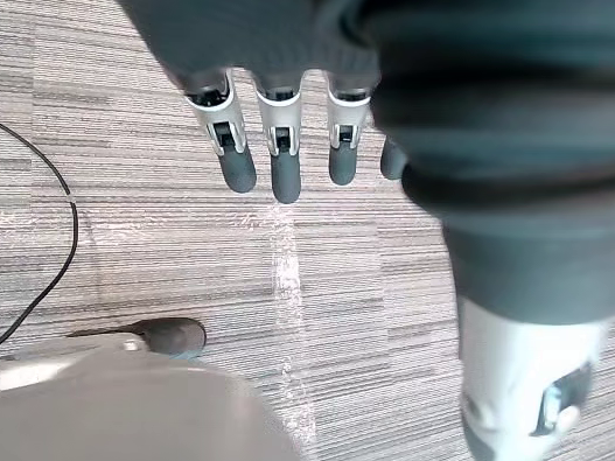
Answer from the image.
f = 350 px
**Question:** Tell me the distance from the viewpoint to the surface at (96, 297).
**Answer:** Approximately 19.4 inches.

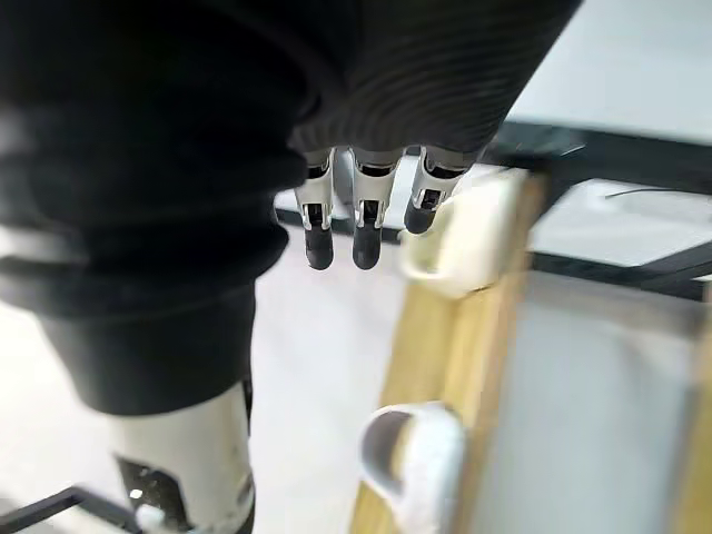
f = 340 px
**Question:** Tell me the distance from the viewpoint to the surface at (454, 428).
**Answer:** Approximately 10.3 inches.

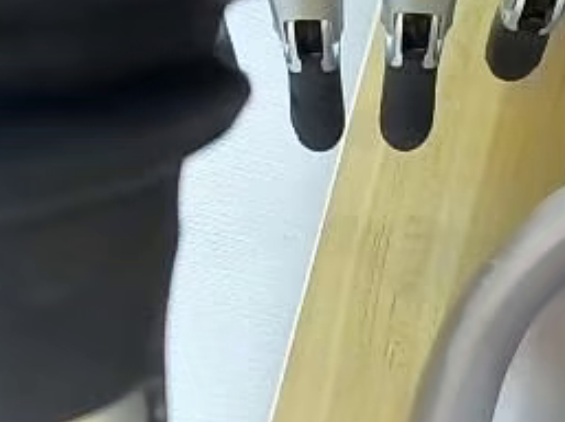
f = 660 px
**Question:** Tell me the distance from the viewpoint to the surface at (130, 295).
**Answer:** Approximately 2.3 inches.

